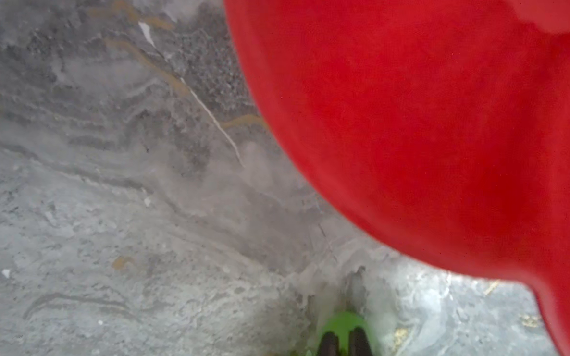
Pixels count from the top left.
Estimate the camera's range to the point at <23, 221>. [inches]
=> ~6 in
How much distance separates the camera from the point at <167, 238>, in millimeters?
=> ~131 mm
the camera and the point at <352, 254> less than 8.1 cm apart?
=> no
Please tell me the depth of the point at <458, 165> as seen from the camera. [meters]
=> ~0.06 m
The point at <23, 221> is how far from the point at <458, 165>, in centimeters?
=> ~16 cm
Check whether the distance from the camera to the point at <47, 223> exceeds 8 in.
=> no
